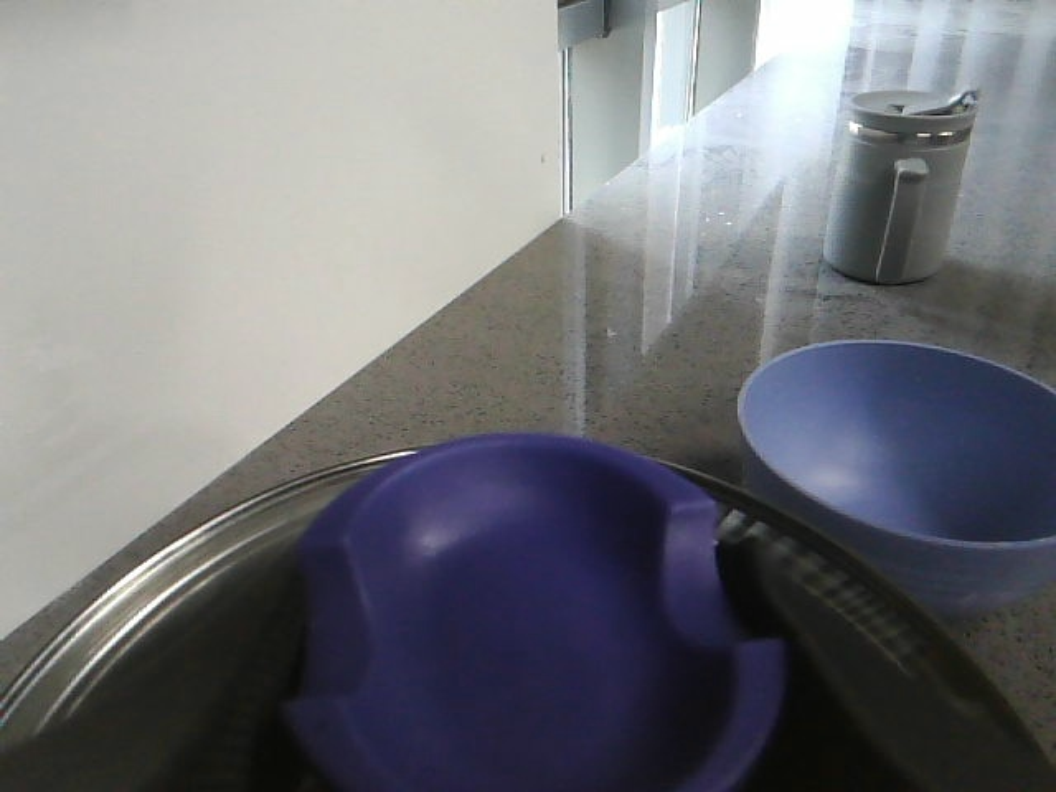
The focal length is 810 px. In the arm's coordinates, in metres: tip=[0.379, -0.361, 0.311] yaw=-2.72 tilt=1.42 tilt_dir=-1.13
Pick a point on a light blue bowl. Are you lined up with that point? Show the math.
Light blue bowl: at (911, 449)
Spot straight below the gripper: (526, 593)
Error right in the image ≈ 0.190 m
Error up in the image ≈ 0.259 m
Image right, in the arm's axes = (cos(yaw), sin(yaw)) = (cos(-2.72), sin(-2.72)) = (-0.912, -0.409)
Image up, in the arm's axes = (-sin(yaw), cos(yaw)) = (0.409, -0.912)
Move = error right * image right + error up * image up = 0.190 * (-0.912, -0.409) + 0.259 * (0.409, -0.912) = (-0.067, -0.314) m
New position = tip + move = (0.379, -0.361) + (-0.067, -0.314) = (0.312, -0.675) m
Distance to move = sqrt((-0.067)^2 + (-0.314)^2) = 0.321 m
Lined up (within 0.02 m)? 0.321 >= 0.02, so no
